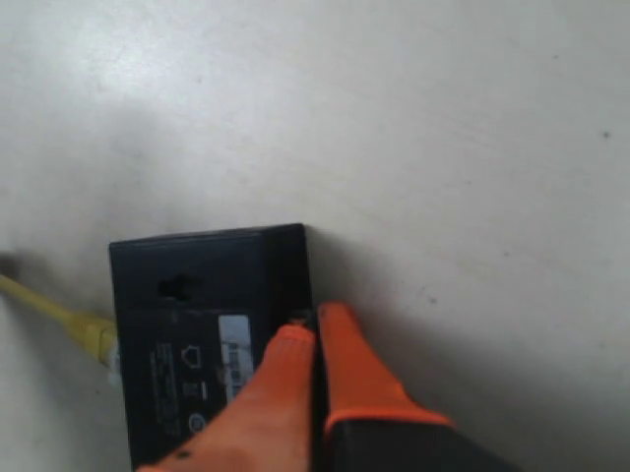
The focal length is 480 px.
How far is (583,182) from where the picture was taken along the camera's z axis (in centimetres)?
11.7

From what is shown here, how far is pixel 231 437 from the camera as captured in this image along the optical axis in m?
0.07

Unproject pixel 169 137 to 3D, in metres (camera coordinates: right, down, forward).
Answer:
(-0.050, -0.027, 0.169)

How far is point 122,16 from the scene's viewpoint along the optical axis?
17.6cm

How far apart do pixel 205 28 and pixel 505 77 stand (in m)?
0.10

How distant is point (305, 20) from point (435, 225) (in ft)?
0.24

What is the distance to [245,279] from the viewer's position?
109mm

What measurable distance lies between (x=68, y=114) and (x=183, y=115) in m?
0.05

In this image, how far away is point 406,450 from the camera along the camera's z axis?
0.204 ft

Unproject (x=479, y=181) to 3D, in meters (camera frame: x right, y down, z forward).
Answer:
(0.043, -0.009, 0.127)

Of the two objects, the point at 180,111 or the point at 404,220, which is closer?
the point at 404,220

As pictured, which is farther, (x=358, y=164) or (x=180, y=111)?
(x=180, y=111)

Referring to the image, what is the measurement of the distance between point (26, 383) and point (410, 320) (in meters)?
0.16

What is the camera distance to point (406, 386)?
0.446 feet

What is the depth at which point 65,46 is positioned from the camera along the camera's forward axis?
18.7 centimetres

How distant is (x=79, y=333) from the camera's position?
168 mm

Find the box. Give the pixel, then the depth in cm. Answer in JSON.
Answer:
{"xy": [197, 325], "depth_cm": 11.4}

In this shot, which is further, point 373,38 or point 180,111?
point 180,111
